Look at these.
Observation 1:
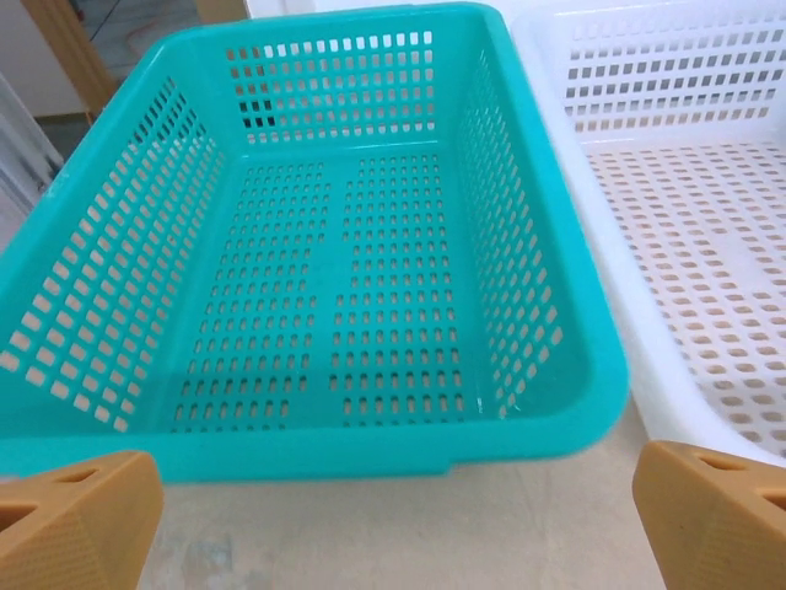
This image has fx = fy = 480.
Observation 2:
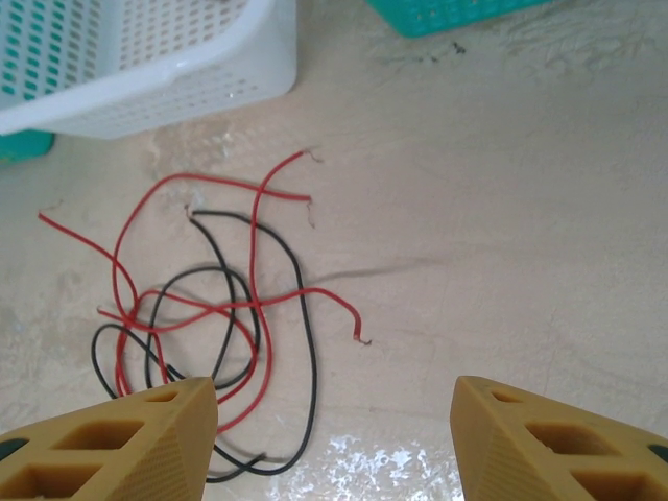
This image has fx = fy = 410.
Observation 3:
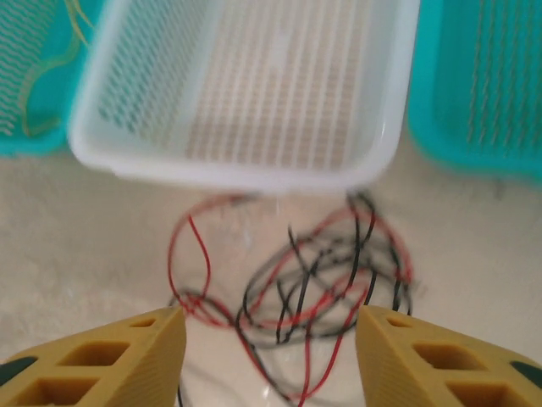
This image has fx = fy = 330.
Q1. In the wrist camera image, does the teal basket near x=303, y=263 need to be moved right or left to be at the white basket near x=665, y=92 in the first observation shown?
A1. Right.

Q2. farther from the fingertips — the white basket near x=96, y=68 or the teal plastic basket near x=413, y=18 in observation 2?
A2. The white basket.

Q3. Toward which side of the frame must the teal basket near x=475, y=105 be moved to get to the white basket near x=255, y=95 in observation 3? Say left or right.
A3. Left.

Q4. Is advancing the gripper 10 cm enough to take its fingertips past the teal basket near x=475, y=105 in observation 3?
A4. No.

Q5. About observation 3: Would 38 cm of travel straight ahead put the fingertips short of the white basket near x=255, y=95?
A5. No.

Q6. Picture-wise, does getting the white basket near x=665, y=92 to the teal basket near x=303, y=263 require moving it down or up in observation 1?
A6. Down.

